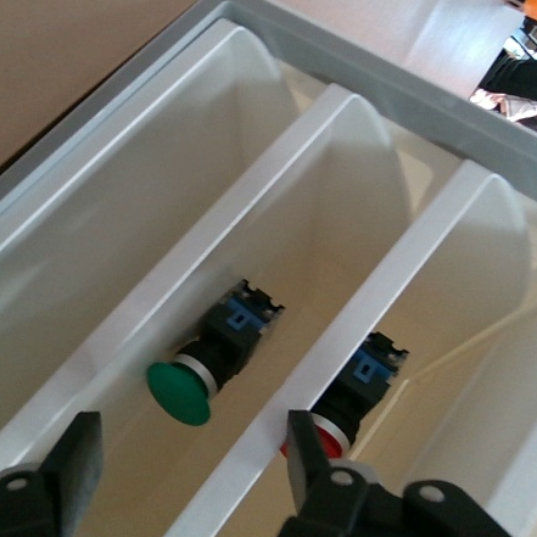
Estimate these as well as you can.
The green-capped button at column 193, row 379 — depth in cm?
22.7 cm.
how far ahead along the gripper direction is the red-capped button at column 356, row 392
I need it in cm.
5.0 cm.
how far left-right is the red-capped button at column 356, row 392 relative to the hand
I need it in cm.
Right by 7.1 cm.
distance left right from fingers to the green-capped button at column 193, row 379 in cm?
Left by 0.4 cm.
